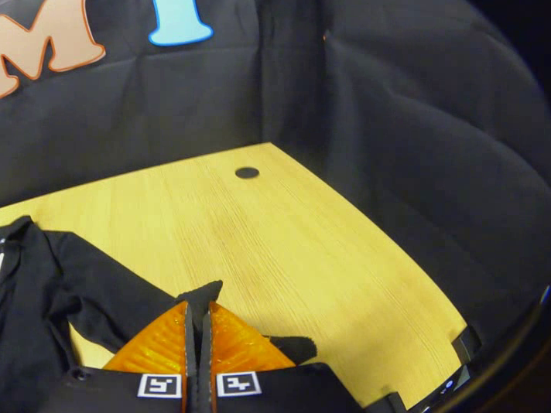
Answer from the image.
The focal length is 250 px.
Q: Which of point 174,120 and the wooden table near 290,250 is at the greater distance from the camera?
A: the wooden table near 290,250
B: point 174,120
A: B
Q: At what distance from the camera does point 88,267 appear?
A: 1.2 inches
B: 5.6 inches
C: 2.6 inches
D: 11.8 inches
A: D
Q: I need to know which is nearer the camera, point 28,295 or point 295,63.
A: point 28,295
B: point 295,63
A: A
